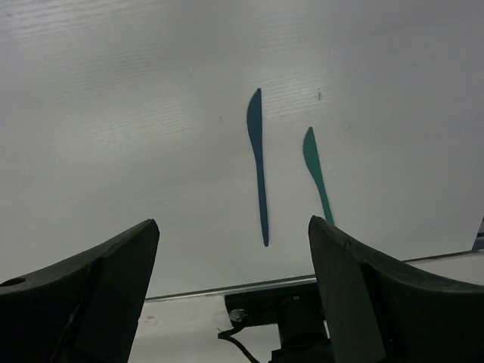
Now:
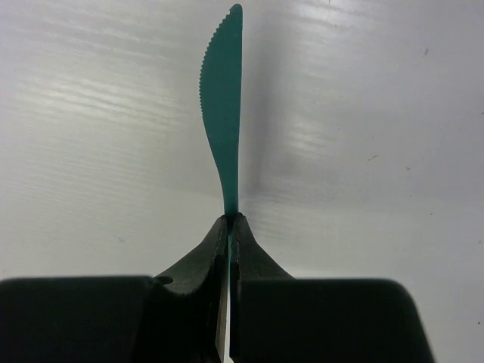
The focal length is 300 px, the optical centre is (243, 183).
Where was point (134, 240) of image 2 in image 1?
[196, 66]
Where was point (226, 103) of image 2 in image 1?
moved
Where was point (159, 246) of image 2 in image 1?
[215, 64]
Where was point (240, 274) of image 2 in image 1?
on the gripper
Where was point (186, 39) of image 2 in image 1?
out of view
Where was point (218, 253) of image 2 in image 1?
on the gripper
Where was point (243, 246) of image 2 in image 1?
on the gripper
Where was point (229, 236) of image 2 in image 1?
on the gripper
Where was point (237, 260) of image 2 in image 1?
on the gripper
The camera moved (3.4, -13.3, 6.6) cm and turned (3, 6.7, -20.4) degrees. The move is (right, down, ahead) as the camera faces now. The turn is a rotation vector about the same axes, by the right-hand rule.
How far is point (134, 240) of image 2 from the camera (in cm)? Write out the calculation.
In image 1: (196, 66)
Lens distortion: small
Corrected for the turn = (196, 66) rotated by (-3, -6.7, 20.4) degrees = (203, 67)
Parallax in y = 67 - 240 = -173 px
Pixels from centre = 67 - 183 = -116 px
Depth = (focal length × move down - pixels from centre × move ahead) / parallax = (300 × (-13.3) - (-116) × 6.6) / (-173) = (-3990 - (-765.6)) / (-173) = -3224.4 / (-173) = 18.6 cm
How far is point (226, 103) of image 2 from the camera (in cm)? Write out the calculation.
In image 1: it moved, so can't triangulate
Depth by eye ≈ 11.8 cm
